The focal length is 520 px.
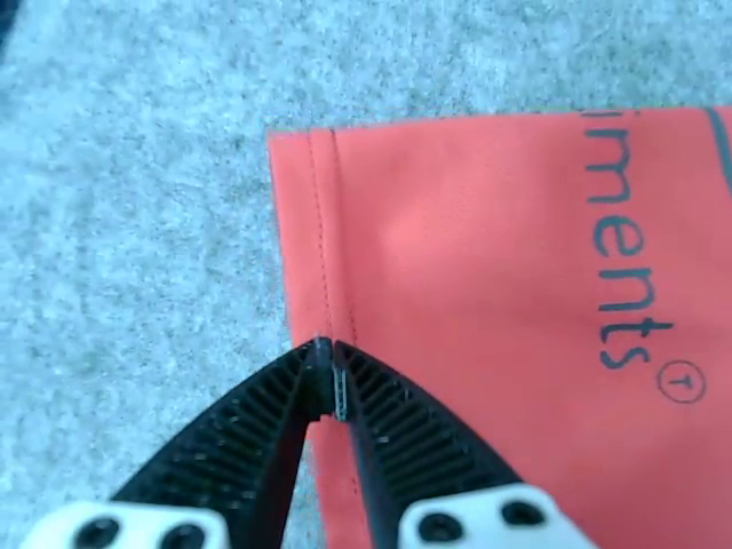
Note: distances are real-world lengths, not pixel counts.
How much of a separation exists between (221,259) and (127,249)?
27 millimetres

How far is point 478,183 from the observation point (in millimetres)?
140

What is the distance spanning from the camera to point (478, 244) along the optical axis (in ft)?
0.456

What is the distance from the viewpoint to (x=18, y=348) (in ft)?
0.488

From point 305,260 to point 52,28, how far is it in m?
0.102

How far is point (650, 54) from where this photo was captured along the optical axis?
0.511 feet

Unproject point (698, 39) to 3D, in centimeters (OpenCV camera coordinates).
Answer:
(10.4, -6.9, 15.6)

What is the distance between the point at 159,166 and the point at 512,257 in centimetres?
10.3

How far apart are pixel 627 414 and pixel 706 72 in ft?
0.342

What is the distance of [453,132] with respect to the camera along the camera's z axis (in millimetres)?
142

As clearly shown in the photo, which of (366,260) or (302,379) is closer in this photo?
(302,379)

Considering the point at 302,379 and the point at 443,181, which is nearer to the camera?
the point at 302,379

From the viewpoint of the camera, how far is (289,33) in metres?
0.156

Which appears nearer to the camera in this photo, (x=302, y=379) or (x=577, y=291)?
(x=302, y=379)

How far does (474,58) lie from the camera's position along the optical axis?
156mm

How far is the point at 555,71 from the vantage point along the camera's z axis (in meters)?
0.156

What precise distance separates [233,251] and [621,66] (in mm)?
127

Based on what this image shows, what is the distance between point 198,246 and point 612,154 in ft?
0.386

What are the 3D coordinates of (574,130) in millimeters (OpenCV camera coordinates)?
(60, -37, 142)

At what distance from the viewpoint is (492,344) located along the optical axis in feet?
0.454

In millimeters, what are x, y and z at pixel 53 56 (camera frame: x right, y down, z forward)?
(-87, -61, 152)
